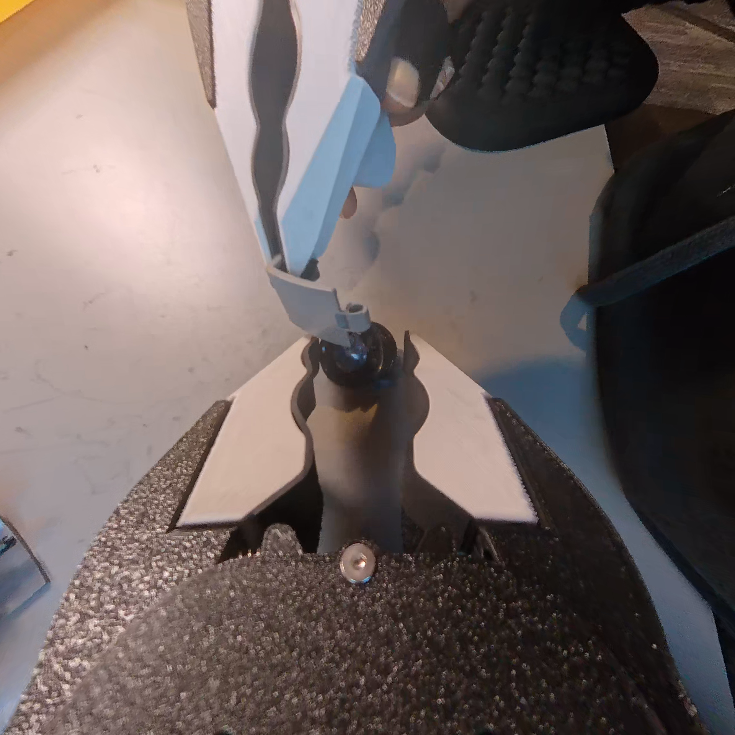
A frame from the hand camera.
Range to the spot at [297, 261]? About 11.1 centimeters.
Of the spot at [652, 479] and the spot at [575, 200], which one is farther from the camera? The spot at [575, 200].
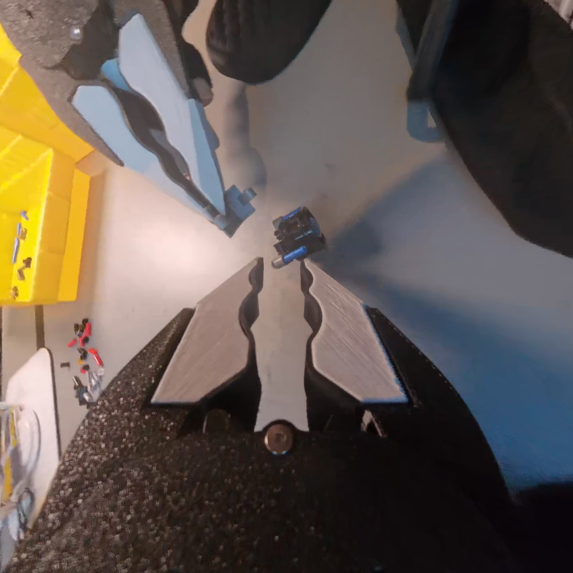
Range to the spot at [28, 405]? About 35.9 centimeters.
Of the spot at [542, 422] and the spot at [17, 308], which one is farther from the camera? The spot at [17, 308].
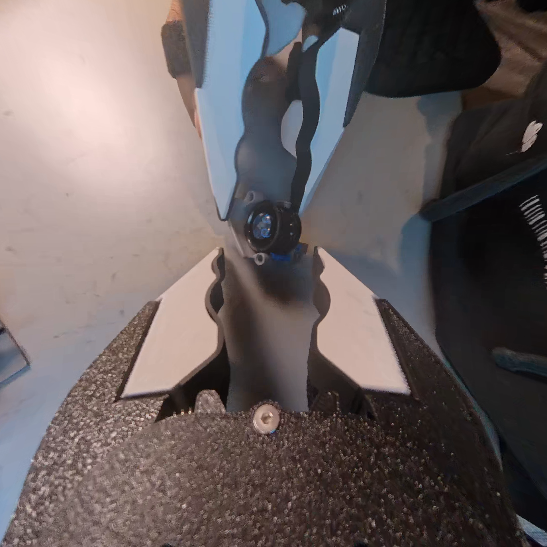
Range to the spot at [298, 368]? About 14.5 centimeters.
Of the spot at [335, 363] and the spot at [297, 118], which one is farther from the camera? The spot at [297, 118].
